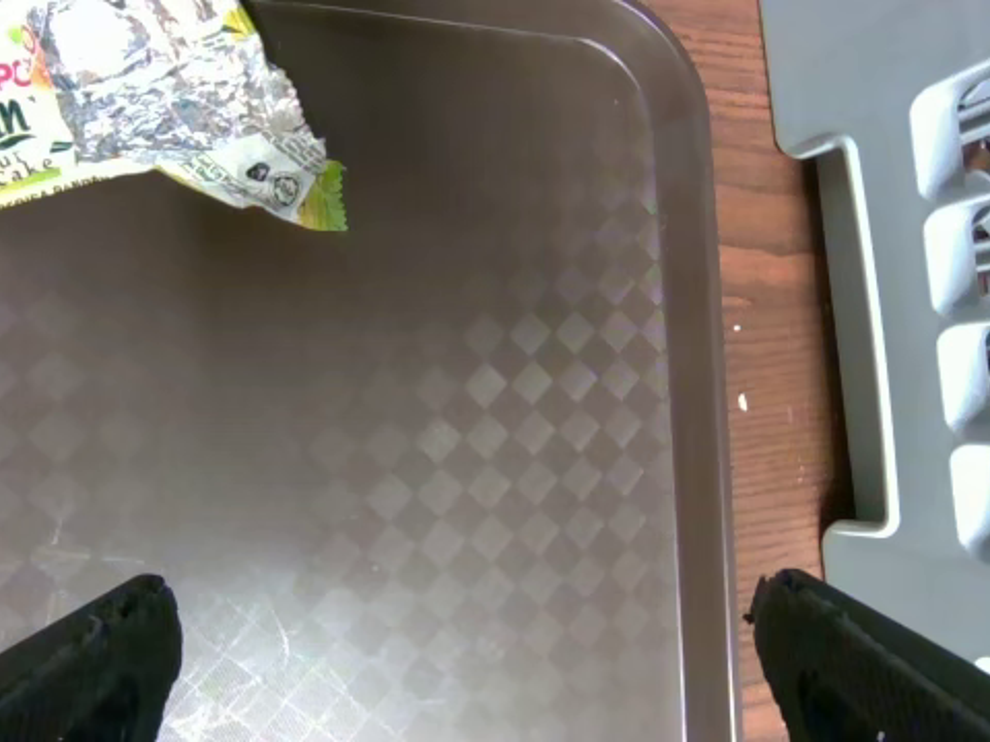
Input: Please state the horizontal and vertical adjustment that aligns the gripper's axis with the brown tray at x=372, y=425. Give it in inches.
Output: Move the gripper 1.2 in to the left and 1.6 in down.
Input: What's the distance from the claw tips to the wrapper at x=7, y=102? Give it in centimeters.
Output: The gap is 19.4 cm.
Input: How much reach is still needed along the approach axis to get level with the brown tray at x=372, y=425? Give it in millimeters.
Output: Close to 121 mm.
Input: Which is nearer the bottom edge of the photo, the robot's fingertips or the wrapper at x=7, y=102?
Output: The robot's fingertips are closer to the bottom edge than the wrapper at x=7, y=102.
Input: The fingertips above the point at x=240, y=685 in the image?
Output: Yes.
